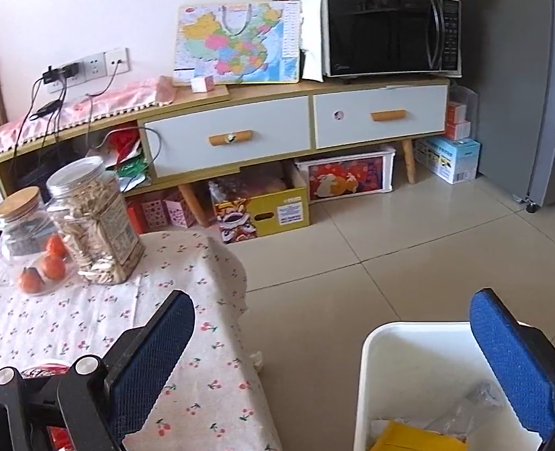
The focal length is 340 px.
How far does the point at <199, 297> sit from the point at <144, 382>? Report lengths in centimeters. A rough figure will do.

32 cm.

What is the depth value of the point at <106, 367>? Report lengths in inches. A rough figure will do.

3 in.

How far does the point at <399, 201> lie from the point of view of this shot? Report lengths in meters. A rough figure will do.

1.08 m.

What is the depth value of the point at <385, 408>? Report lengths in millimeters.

454 mm.

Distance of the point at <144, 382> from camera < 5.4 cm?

No.

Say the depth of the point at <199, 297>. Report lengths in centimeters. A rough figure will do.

39 cm.

